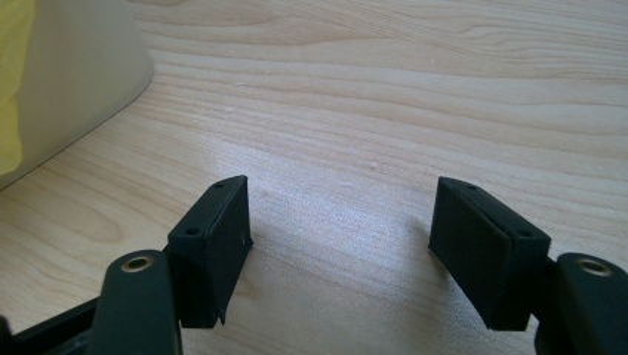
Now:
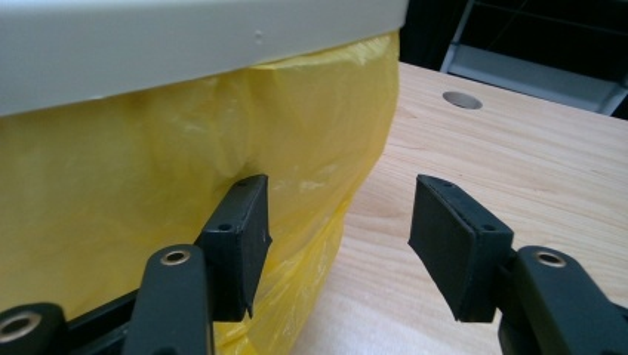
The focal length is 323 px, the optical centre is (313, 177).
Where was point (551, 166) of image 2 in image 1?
out of view
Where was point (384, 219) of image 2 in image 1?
[248, 27]
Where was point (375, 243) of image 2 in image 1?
[228, 57]
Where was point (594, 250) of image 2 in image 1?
[539, 28]
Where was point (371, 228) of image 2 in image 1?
[227, 40]
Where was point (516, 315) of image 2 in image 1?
on the gripper
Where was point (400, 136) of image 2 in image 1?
out of view
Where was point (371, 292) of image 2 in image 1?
[206, 113]
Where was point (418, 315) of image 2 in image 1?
[264, 132]
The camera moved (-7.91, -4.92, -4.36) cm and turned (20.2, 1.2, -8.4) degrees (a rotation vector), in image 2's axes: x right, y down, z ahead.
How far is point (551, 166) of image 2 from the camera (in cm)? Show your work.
Match in image 1: out of view, so can't triangulate
Depth by eye ~ 30.6 cm
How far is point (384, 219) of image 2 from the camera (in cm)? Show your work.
Match in image 1: (248, 27)
Lens distortion: small
With the camera's turn undone = (248, 27) rotated by (-20.2, -1.2, 8.4) degrees = (260, 142)
Disparity in x = 260 - 384 = -124 px
Pixels from centre = 260 - 313 = -53 px
Depth = (focal length * move right - pixels from centre * move ahead) / disparity = (323 * (-7.91) - (-53) * (-4.36)) / (-124) = (-2554.93 - 231.08) / (-124) = -2786.01 / (-124) = 22.5 cm
